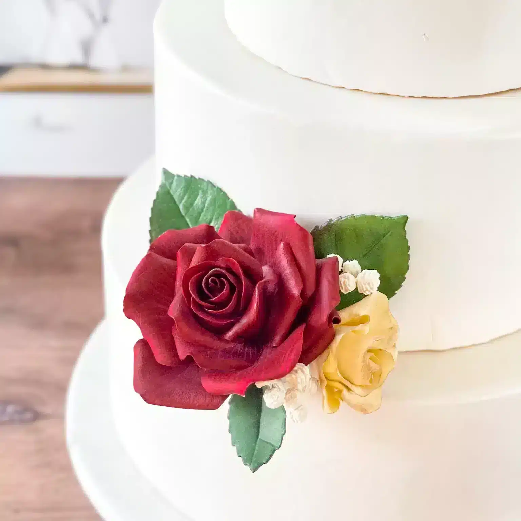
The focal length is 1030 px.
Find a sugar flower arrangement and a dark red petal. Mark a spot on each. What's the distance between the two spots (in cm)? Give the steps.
Sugar flower arrangement: at (261, 312), depth ≈ 41.3 cm
Dark red petal: at (153, 304), depth ≈ 42.6 cm
Gap across the image ≈ 4.5 cm
Depth gap = 42.6 − 41.3 = 1.3 cm
Straight-line distance = √(gap across the image² + depth gap²) = √(4.5² + 1.3²) = 4.7 cm
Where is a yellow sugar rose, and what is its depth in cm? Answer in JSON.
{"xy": [359, 355], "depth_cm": 41.7}
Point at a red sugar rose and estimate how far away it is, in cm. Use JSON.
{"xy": [229, 309], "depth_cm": 40.6}
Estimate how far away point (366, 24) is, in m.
0.419
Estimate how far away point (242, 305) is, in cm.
41.0
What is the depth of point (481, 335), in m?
0.482
